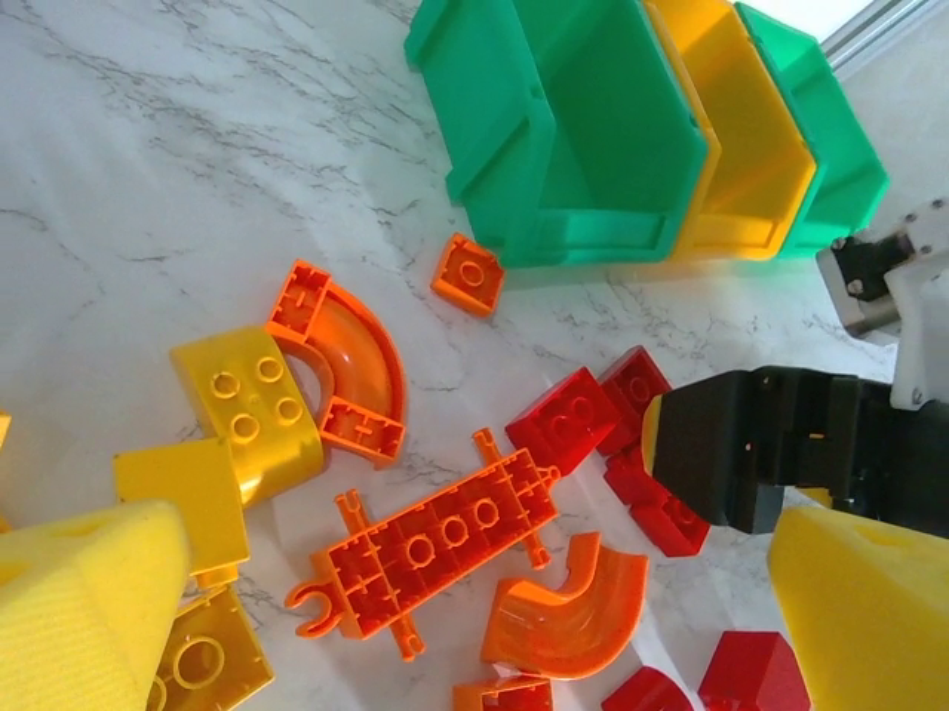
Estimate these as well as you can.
| sensor-to-small orange square distance | 29 centimeters. |
| the yellow brick at pixel (245,396) measured width | 3 centimeters. |
| physical length of the yellow brick at pixel (245,396) | 6 centimeters. |
| nearer item, the green bin at pixel (579,148) vs the yellow brick at pixel (245,396) | The yellow brick. |
| gripper opening for the small orange square | 3 centimeters. |
| straight-line distance the green bin at pixel (579,148) to the yellow brick at pixel (245,396) | 27 centimeters. |
